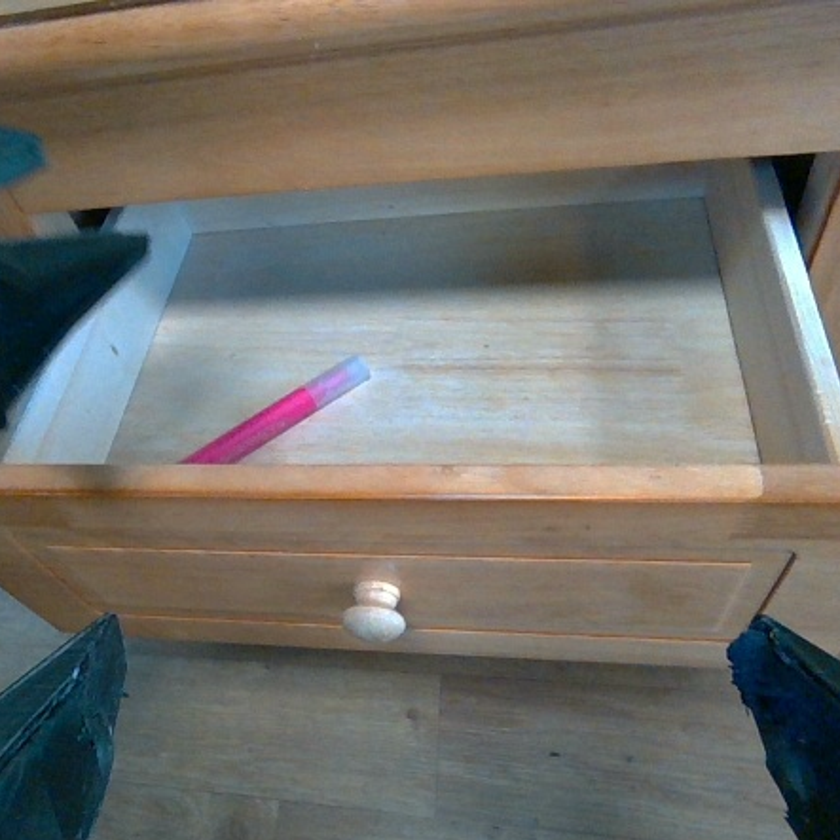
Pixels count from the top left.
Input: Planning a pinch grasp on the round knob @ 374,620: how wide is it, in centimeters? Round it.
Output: Around 2 centimeters, I'd say.
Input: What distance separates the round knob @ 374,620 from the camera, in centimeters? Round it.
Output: The round knob @ 374,620 sits about 29 centimeters away.
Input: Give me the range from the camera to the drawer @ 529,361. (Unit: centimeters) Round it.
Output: That's 41 centimeters.
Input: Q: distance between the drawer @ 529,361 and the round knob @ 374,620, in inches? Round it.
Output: My estimate is 7 inches.
